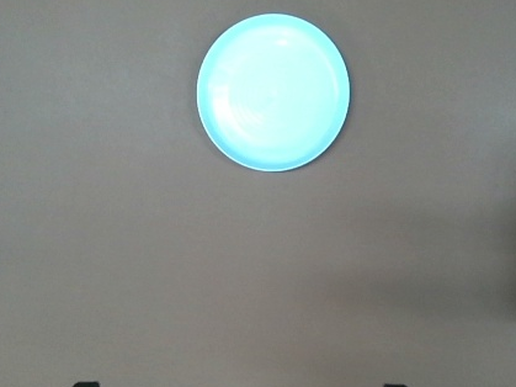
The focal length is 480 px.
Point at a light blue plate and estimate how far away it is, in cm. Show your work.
Location: (274, 80)
Endpoints: (273, 14), (273, 170)
Apparent size = 170 - 14 = 156 px
Real size: about 18.6 cm
Distance from the camera = focal length * real size / apparent size = 480 * 18.6 / 156 = 57.2 cm
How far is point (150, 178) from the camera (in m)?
0.622
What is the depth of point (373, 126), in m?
0.595
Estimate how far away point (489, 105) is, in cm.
58.3
